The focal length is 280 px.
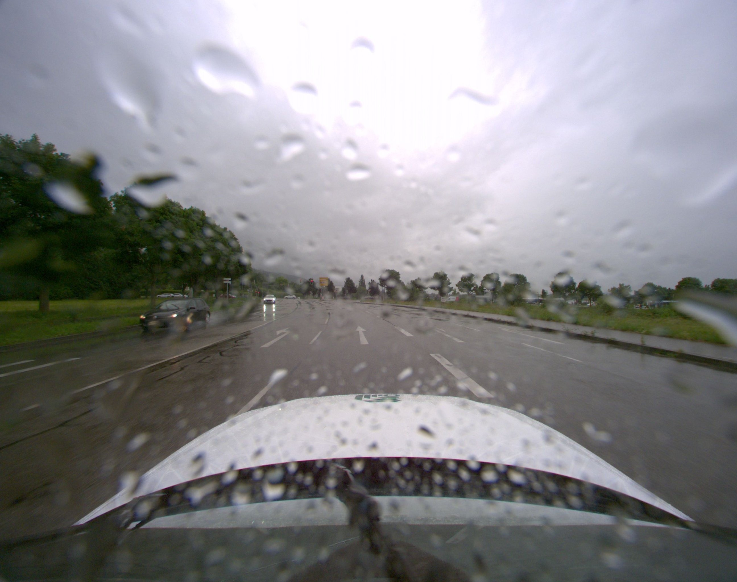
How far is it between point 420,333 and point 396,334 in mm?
992

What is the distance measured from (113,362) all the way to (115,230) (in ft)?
51.4

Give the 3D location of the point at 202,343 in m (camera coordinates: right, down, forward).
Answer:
(-5.96, 1.87, 9.61)

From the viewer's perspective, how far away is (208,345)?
9.18 meters

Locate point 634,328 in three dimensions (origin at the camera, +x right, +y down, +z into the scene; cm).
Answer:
(1022, 153, 1080)

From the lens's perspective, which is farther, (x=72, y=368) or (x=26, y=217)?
(x=26, y=217)

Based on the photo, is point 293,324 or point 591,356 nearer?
point 591,356

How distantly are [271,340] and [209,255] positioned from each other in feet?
92.9

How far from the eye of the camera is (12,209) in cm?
1352

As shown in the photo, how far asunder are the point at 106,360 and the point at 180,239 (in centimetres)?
2230

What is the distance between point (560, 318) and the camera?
14727mm

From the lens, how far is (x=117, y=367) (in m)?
6.49

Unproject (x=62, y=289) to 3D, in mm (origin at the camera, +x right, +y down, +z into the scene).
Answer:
(-52162, 25, 46307)

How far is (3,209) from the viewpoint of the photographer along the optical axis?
43.9ft

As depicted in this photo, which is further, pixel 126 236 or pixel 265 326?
pixel 126 236

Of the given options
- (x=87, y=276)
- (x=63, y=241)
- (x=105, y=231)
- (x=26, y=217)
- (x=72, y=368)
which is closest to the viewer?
(x=72, y=368)

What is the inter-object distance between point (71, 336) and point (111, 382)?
28.5ft

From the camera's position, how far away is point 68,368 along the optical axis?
251 inches

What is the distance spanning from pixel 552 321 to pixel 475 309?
10733mm

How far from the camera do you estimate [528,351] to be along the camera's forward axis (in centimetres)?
765

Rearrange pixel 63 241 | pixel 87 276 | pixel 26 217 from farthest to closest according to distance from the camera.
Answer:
pixel 87 276, pixel 63 241, pixel 26 217

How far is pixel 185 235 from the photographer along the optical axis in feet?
84.4

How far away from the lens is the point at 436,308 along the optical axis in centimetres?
3076
